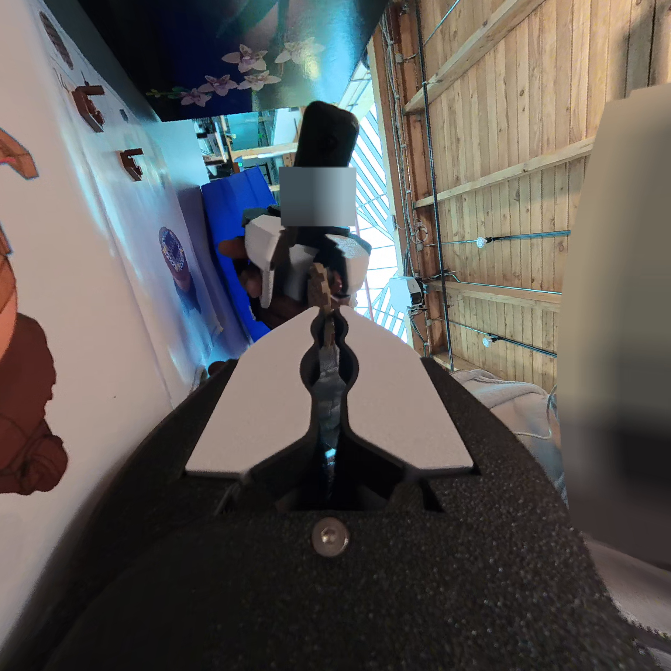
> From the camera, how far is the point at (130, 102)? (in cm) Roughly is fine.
Depth: 21 centimeters.
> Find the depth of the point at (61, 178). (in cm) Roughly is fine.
8 centimeters, roughly.
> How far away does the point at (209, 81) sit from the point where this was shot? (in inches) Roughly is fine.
Somewhere near 10 inches.
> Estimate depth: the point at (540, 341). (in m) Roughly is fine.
Close to 3.37 meters.
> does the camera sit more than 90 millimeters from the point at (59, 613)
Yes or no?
no
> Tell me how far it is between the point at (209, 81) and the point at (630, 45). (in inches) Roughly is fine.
I get 131 inches.
